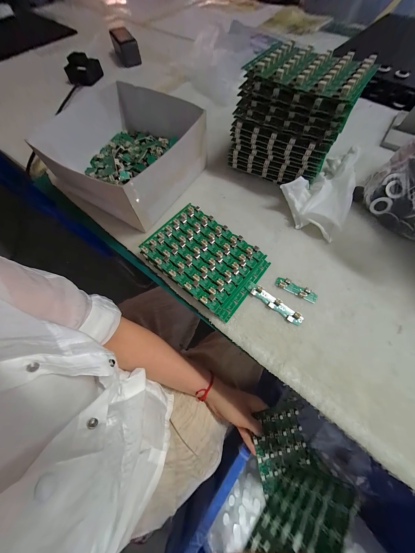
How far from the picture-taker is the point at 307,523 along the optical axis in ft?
0.820

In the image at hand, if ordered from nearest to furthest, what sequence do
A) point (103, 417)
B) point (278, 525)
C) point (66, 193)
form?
point (103, 417)
point (278, 525)
point (66, 193)

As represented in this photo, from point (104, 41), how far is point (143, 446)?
111.9 cm

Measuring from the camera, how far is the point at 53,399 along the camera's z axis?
213 mm

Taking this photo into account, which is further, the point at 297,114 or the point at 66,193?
the point at 66,193

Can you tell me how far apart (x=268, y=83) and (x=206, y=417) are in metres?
0.576

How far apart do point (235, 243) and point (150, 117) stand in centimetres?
31.9

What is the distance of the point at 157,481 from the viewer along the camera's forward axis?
0.296m

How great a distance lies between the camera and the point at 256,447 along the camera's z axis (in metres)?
0.356

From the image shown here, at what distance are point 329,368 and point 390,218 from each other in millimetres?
258

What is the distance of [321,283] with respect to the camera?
28.0 centimetres

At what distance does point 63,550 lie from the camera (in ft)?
0.471

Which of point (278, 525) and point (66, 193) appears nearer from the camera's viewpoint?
point (278, 525)

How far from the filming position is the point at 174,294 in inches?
11.19

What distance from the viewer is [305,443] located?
14.55 inches

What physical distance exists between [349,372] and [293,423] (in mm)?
218

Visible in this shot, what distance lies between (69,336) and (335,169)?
1.555ft

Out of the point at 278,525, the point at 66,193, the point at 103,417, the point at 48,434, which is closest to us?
the point at 48,434

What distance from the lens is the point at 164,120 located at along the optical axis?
364 millimetres

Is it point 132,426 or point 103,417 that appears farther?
point 132,426

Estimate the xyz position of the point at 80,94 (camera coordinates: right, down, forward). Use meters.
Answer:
(-0.362, -0.518, 0.536)

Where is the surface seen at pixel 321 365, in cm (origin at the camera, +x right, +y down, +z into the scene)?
(14.5, 11.3, 23.9)

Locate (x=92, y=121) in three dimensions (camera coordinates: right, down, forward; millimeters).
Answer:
(-348, -469, 570)
